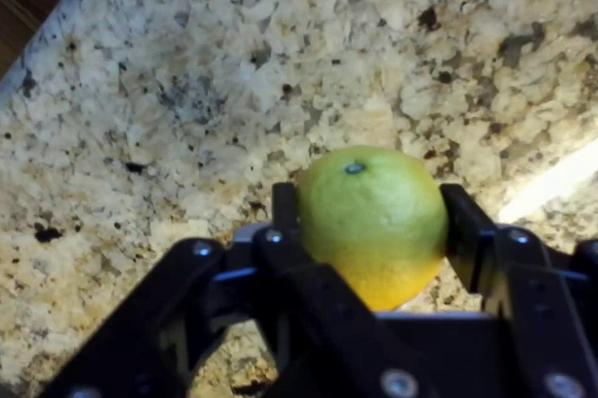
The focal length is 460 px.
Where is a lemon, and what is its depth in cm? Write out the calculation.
Pixel: (373, 213)
Edges: (316, 162), (435, 274)
Size in pixels = sqrt((435 - 316)^2 + (274 - 162)^2) = 163 px
True size: about 5.4 cm
Depth = focal length * true size / size in pixels = 460 * 5.4 / 163 = 15.2 cm
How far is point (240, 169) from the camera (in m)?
0.253
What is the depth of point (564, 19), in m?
0.208
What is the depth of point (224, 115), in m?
0.240
